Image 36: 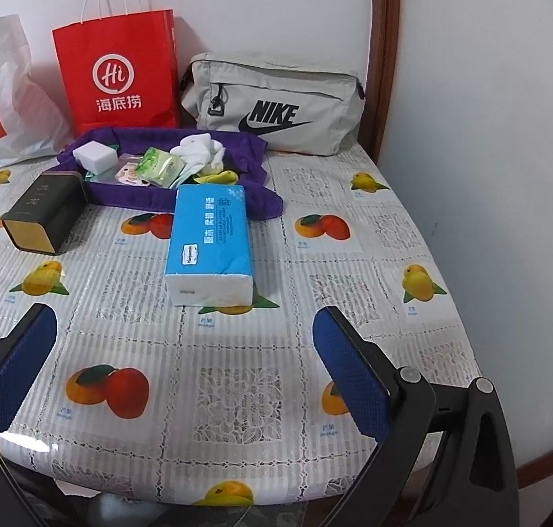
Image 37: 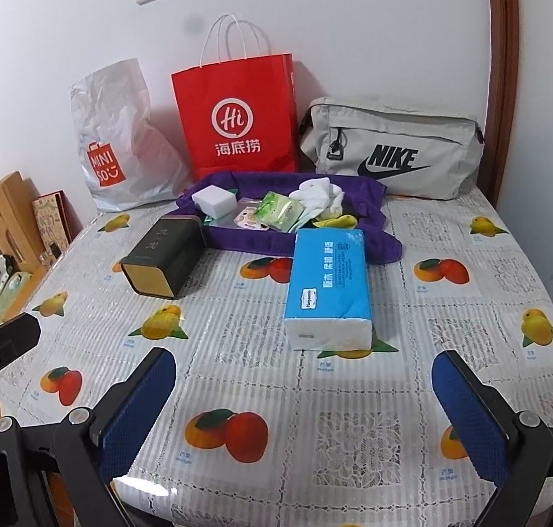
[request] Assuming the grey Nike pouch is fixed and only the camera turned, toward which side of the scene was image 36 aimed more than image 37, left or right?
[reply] Right
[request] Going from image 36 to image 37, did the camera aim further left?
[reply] Yes
